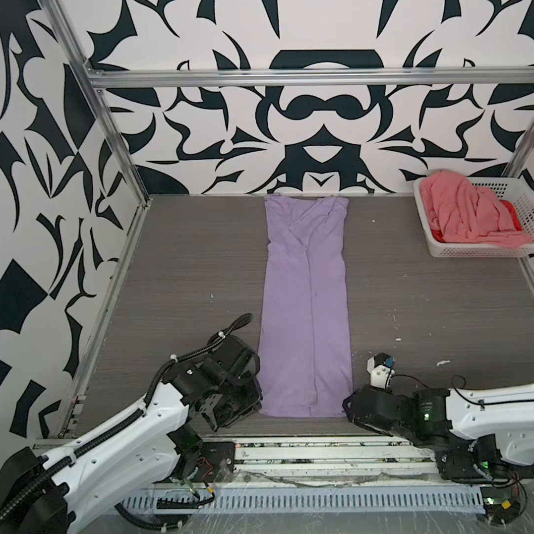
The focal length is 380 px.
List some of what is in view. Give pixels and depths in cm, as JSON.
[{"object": "red t-shirt", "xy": [516, 222], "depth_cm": 109.1}, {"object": "white plastic laundry basket", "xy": [533, 220], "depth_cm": 107.7}, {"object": "small electronics board", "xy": [498, 502], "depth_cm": 71.7}]
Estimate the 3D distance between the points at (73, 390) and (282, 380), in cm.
50.3
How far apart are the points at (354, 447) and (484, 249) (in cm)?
61.1
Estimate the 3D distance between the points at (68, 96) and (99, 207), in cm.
28.8
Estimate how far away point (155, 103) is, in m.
1.026
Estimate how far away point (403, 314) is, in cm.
97.0
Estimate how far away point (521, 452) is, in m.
0.599
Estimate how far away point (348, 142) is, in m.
1.141
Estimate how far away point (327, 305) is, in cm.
97.2
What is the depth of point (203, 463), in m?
0.742
